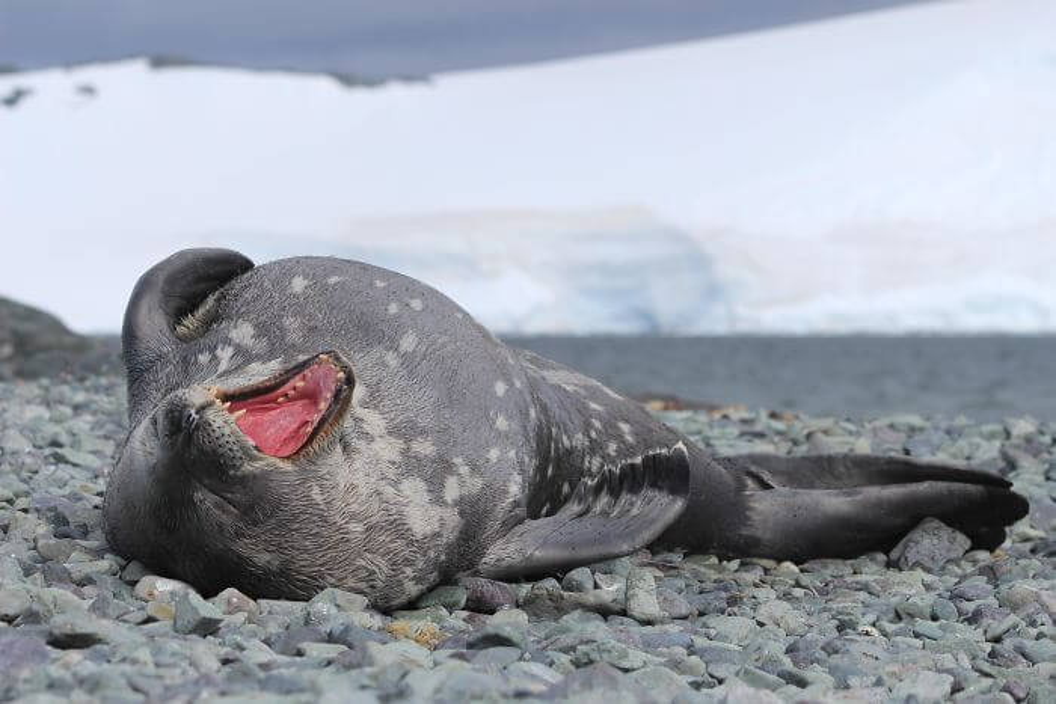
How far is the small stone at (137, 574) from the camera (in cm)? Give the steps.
Opposite edges: (125, 564), (143, 577)
Real size ≈ 5.9 cm
Apparent size = √((143 - 125)² + (577 - 564)²) = 22 px
Focal length ≈ 2870 px
Depth = focal length · real size / apparent size = 2870 · 5.9 / 22 = 769.7 cm
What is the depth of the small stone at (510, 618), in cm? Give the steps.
Opposite edges: (487, 617), (528, 620)
Real size ≈ 10.6 cm
Apparent size = √((528 - 487)² + (620 - 617)²) = 41 px
Depth = focal length · real size / apparent size = 2870 · 10.6 / 41 = 742.0 cm
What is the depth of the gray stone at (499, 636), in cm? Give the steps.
Opposite edges: (467, 640), (526, 639)
Real size ≈ 13.3 cm
Apparent size = √((526 - 467)² + (640 - 639)²) = 59 px
Depth = focal length · real size / apparent size = 2870 · 13.3 / 59 = 647.0 cm
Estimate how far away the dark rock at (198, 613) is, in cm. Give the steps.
Opposite edges: (173, 616), (223, 616)
Real size ≈ 11.1 cm
Apparent size = 223 - 173 = 50 px
Depth = focal length · real size / apparent size = 2870 · 11.1 / 50 = 637.1 cm
